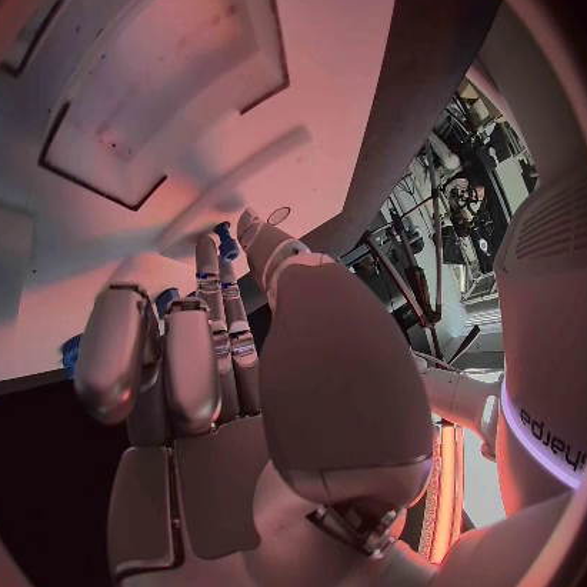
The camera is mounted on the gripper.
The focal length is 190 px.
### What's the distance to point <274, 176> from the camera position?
11.1 cm.

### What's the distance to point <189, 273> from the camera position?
15.5 cm.

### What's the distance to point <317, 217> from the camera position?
23.0 cm.

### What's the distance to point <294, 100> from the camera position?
7.5 cm.

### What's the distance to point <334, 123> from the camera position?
10.2 cm.

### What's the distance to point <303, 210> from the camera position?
18.7 cm.

